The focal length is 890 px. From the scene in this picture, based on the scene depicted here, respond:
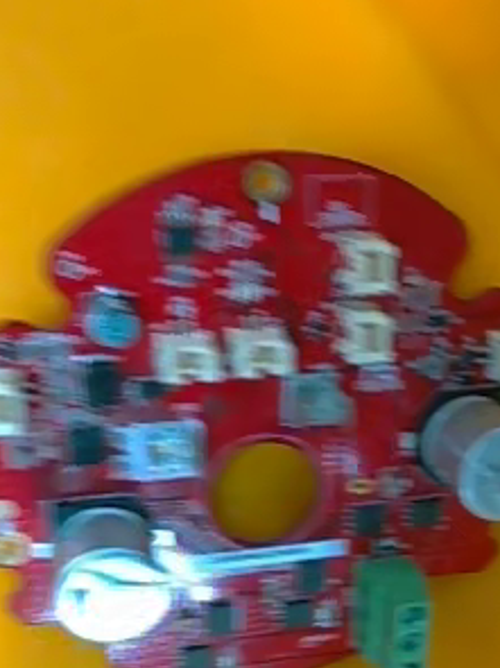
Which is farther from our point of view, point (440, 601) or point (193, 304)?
point (440, 601)

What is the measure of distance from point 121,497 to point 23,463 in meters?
0.016

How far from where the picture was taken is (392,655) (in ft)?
0.467

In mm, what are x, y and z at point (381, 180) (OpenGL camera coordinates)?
(19, 23, -136)

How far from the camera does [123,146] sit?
14.1cm

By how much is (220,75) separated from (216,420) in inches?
2.13

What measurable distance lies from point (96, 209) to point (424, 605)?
80 mm

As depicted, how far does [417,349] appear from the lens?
144 millimetres

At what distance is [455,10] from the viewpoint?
0.139 meters

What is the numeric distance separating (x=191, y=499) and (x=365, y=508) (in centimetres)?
3.0

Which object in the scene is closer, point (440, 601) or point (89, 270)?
point (89, 270)

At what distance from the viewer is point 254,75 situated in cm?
14.5

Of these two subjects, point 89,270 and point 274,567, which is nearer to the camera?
point 89,270

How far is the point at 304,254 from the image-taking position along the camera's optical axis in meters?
0.136

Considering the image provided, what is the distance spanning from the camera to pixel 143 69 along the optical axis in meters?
0.141

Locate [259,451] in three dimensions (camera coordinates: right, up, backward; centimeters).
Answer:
(0.1, -2.0, -14.6)

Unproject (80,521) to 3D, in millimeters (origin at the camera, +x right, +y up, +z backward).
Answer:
(-26, -29, -133)

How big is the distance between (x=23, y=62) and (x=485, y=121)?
0.074 metres

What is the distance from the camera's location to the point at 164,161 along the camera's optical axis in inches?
5.63

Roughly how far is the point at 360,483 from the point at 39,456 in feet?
0.174

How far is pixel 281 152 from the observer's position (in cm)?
13.2
